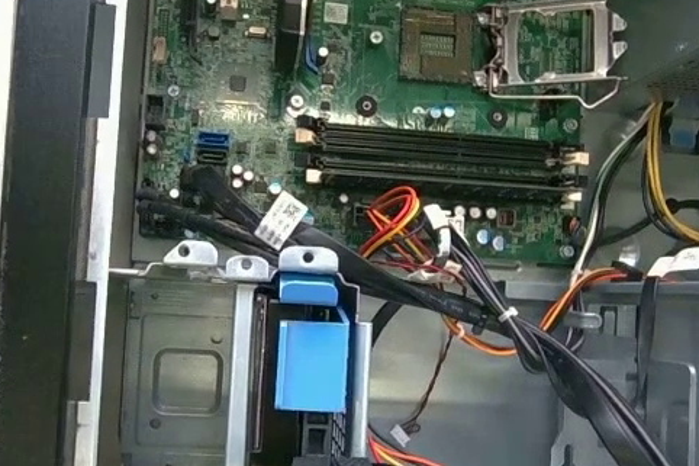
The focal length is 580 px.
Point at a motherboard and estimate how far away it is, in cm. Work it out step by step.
Location: (411, 70)
Edges: (149, 84), (572, 87)
Size in pixels = sqrt((572 - 149)^2 + (87 - 84)^2) = 423 px
Physical size ≈ 23.2 cm
Depth = focal length * physical size / size in pixels = 580 * 23.2 / 423 = 31.8 cm
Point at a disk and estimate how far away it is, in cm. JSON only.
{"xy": [309, 363], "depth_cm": 16.9}
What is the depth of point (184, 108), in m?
0.31
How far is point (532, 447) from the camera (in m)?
0.34
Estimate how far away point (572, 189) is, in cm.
29.3
